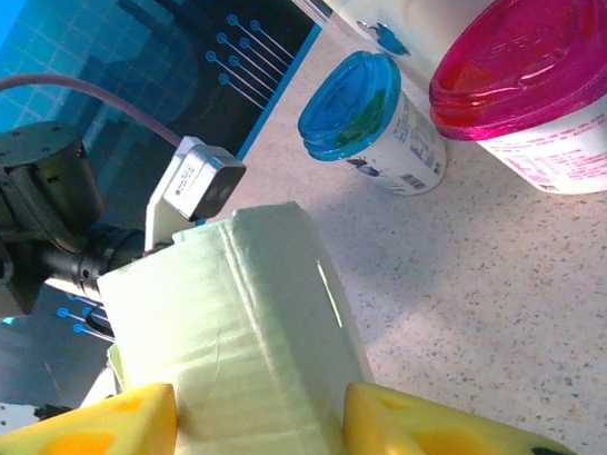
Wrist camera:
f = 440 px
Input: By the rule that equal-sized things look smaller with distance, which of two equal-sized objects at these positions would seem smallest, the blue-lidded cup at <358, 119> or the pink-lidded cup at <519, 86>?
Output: The blue-lidded cup
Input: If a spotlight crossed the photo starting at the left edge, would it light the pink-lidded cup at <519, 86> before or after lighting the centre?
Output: After
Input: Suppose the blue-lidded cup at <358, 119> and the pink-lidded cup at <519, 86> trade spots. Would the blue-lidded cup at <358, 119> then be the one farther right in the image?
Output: Yes
